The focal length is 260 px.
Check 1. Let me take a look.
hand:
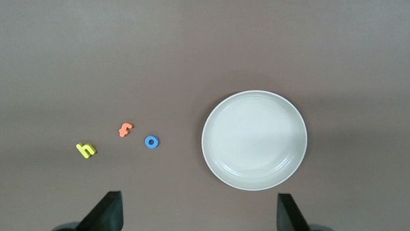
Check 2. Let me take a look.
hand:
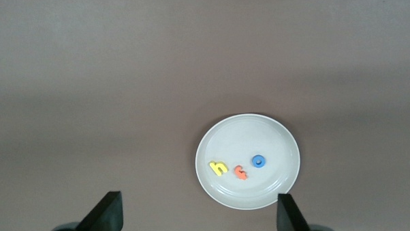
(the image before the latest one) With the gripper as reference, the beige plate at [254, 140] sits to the right.
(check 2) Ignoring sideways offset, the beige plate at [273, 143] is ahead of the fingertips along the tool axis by thirty-four centimetres.
